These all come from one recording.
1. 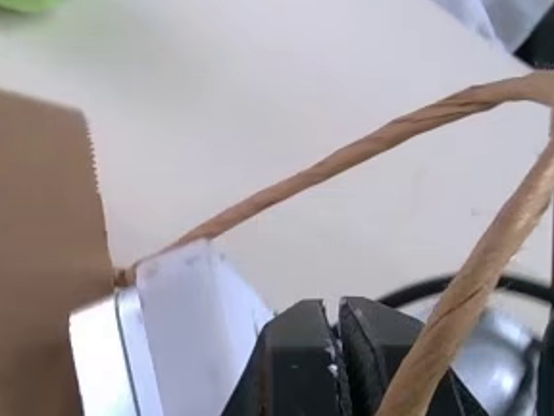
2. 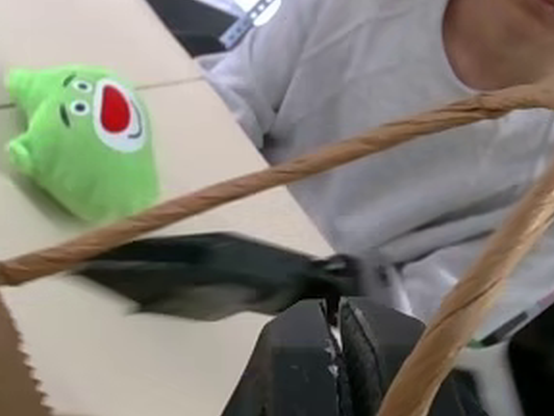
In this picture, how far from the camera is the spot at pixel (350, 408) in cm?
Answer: 6.9 centimeters
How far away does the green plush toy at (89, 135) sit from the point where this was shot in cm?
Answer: 40.2 centimeters
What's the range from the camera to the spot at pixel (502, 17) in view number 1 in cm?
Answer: 72.8 centimeters
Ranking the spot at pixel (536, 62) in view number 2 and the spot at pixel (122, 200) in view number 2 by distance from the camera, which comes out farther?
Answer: the spot at pixel (536, 62) in view number 2
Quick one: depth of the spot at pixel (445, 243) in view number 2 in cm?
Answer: 81.8 centimeters
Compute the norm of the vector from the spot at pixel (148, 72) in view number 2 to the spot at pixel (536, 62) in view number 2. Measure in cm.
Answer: 39.6 centimeters
